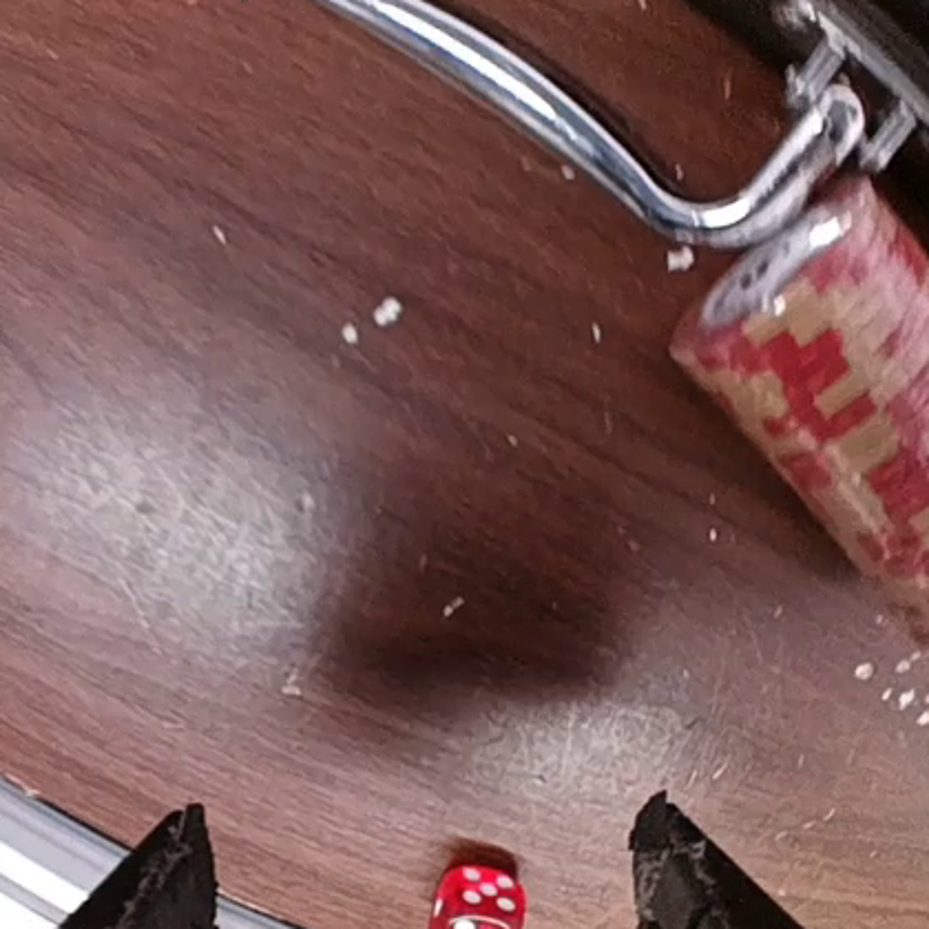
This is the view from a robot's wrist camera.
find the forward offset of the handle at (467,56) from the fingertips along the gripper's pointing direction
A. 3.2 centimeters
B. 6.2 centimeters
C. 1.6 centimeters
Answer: B
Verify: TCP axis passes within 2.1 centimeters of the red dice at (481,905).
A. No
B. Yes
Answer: A
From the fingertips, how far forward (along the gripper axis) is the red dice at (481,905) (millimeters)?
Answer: 16 millimeters
